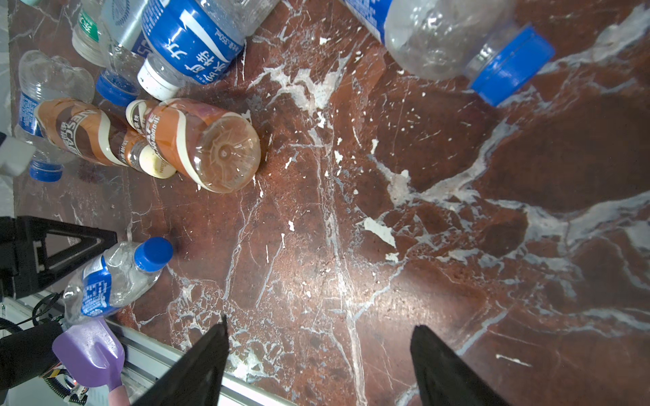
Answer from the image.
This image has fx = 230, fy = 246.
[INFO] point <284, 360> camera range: 204mm
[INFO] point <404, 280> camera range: 162mm
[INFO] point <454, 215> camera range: 148mm
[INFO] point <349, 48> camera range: 173mm
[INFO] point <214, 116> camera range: 157mm
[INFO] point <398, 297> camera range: 164mm
